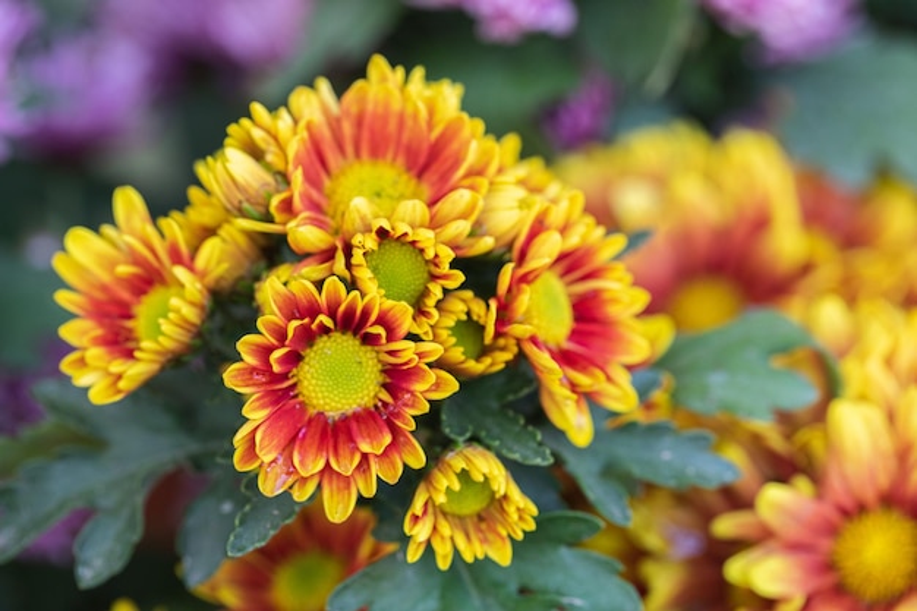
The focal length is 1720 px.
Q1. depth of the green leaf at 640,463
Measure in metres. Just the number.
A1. 0.341

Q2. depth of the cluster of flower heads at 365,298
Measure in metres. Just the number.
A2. 0.294

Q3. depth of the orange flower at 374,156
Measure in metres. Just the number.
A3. 0.328

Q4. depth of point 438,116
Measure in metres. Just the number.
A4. 0.327

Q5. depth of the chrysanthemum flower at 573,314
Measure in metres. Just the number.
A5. 0.331

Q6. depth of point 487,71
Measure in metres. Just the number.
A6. 0.502

